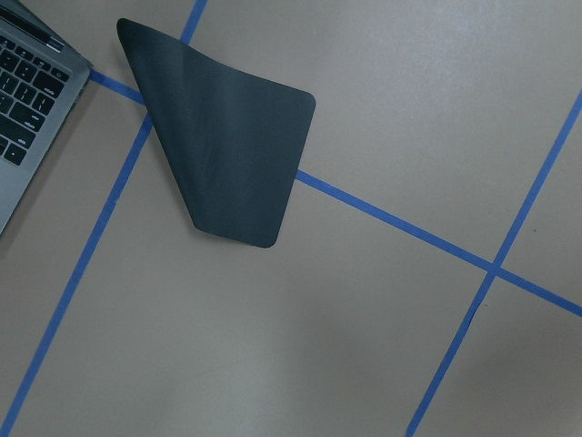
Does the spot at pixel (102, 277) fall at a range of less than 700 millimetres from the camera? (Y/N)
Y

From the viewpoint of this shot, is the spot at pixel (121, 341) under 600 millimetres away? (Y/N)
Y

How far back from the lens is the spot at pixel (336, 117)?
431 millimetres

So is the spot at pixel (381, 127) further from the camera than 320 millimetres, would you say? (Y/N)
Y

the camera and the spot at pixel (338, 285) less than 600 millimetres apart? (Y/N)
Y

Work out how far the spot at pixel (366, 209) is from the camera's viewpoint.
441 millimetres

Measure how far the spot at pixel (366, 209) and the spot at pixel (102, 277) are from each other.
282 millimetres

